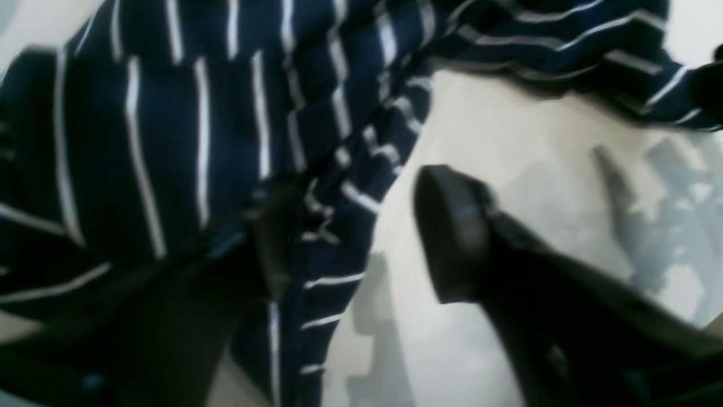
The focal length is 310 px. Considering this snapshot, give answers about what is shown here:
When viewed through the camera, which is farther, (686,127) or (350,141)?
(686,127)

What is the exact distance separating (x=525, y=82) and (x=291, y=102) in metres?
0.163

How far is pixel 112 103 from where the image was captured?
144mm

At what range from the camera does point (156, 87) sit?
0.148 m

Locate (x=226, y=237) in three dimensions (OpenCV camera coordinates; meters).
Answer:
(-0.036, 0.008, 0.078)

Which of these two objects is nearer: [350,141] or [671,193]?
[350,141]

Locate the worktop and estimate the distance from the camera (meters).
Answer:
[537,141], 0.212 meters

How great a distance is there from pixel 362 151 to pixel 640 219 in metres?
0.209

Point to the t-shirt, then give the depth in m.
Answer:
(186, 129), 0.150 m

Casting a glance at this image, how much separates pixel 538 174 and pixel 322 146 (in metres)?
0.150

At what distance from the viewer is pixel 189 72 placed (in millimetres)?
151

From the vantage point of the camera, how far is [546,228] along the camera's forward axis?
208 millimetres

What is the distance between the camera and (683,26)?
0.233 metres

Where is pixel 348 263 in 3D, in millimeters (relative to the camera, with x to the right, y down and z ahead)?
(-11, 31, 169)

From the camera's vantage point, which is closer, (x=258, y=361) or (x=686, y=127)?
(x=258, y=361)

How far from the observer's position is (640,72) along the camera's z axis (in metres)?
0.202

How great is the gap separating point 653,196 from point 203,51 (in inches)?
12.08

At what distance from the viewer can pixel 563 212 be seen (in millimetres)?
211

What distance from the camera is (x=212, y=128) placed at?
0.153 meters
